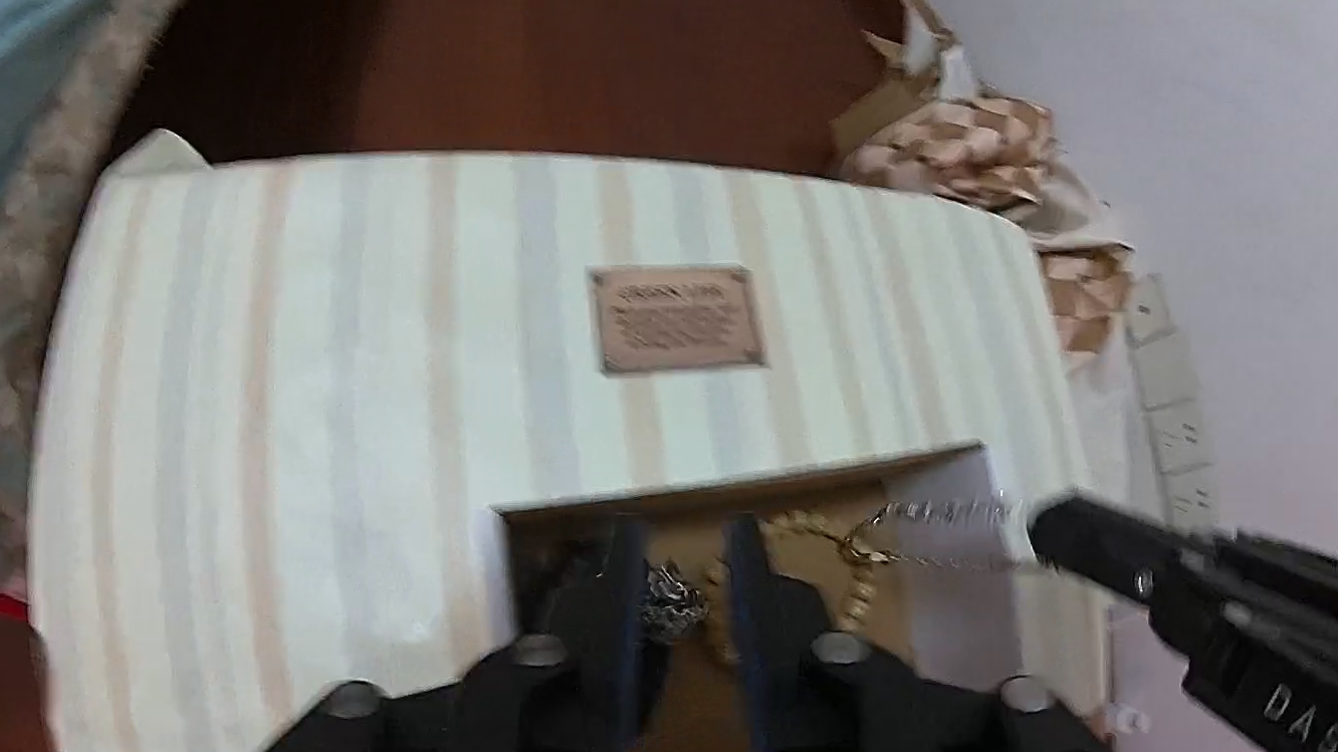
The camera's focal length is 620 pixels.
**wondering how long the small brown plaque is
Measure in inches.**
2.9 inches.

